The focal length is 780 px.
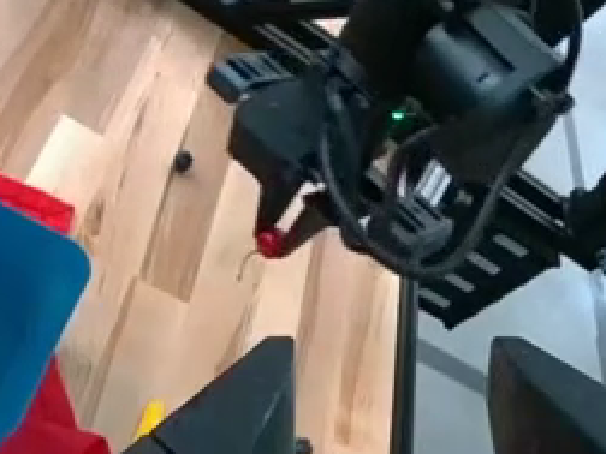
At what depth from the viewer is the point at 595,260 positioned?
3.032 ft

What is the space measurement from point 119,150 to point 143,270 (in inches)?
4.08

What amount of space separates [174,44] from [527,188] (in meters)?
0.45

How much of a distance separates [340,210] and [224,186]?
24.2cm

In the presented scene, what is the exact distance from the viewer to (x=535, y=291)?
101.50 inches

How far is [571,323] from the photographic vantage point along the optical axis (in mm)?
2621

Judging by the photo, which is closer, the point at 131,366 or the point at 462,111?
the point at 462,111

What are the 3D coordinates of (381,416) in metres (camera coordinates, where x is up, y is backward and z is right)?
(-0.148, -0.601, 0.061)

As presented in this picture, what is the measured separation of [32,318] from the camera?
0.46 m

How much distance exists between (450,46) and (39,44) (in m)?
0.35

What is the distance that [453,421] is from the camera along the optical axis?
1964 millimetres

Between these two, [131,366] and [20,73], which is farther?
[20,73]

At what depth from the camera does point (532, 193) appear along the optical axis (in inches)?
35.86

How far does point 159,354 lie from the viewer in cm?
51.6

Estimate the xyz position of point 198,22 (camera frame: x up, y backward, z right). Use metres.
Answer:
(0.190, -0.735, -0.097)

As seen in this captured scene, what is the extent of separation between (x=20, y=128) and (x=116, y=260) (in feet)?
0.38

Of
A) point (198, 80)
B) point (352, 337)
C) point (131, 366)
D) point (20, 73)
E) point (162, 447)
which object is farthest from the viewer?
point (198, 80)

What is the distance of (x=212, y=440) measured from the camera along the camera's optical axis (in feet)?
0.24

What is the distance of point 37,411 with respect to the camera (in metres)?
0.44

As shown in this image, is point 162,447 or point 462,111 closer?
point 162,447

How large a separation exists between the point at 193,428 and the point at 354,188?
0.34 metres

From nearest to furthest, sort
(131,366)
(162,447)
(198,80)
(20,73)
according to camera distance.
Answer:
(162,447), (131,366), (20,73), (198,80)

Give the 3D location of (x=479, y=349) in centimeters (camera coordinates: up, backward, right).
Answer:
(-34.5, -216.9, 49.7)
